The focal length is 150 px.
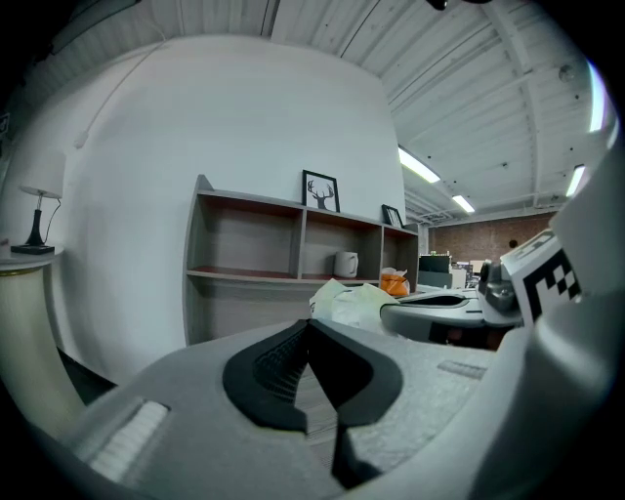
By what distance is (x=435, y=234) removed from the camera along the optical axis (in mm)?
4660

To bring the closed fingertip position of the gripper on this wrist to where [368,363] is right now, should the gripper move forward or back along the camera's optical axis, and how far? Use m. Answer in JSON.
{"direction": "back", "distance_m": 0.057}

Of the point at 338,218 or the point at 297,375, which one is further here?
the point at 338,218

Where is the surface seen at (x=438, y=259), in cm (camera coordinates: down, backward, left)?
(17.9, -209.4, -220.2)

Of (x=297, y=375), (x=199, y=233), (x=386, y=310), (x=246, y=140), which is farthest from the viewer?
(x=246, y=140)

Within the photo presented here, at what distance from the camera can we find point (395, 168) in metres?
0.78

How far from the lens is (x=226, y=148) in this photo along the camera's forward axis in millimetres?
455

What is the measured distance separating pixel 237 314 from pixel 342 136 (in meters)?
0.93

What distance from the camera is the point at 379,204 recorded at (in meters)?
0.70

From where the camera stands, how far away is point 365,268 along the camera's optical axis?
1.915ft

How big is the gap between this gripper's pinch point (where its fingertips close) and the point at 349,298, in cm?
5.6

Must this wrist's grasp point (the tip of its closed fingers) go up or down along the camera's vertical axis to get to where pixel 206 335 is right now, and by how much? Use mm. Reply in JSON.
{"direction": "down", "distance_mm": 250}

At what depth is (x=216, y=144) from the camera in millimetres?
441

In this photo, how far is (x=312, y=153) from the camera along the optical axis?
1.903ft

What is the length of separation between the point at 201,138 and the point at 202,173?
17.0cm

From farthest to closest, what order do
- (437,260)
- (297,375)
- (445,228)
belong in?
1. (445,228)
2. (437,260)
3. (297,375)

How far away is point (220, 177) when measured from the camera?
1.477ft

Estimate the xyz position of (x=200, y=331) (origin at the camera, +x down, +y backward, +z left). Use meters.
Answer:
(0.267, -0.373, 0.359)

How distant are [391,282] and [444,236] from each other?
5842mm

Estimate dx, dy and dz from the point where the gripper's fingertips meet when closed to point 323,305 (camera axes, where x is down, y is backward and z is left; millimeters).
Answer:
(8, -45, -5)

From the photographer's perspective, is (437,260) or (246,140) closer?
(246,140)

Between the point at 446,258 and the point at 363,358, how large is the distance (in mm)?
2937

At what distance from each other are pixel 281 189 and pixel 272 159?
0.443 ft

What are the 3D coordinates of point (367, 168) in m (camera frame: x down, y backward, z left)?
(-0.423, -0.689, -0.291)

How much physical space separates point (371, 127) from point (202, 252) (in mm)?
1106

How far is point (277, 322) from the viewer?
0.51 metres

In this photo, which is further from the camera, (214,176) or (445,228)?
(445,228)
